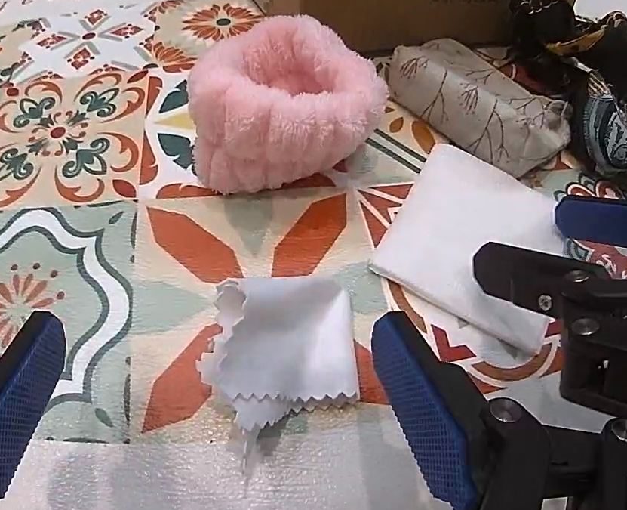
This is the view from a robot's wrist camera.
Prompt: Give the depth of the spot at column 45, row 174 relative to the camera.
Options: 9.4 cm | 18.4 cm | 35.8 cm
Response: 18.4 cm

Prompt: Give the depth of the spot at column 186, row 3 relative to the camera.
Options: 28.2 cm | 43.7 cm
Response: 28.2 cm

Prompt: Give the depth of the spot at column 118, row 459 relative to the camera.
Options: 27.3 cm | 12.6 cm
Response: 12.6 cm

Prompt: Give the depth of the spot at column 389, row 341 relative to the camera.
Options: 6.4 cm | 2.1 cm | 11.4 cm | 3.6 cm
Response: 11.4 cm

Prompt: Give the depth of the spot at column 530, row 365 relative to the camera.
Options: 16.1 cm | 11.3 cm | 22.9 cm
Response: 16.1 cm

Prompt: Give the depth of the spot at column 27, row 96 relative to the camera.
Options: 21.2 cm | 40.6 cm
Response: 21.2 cm

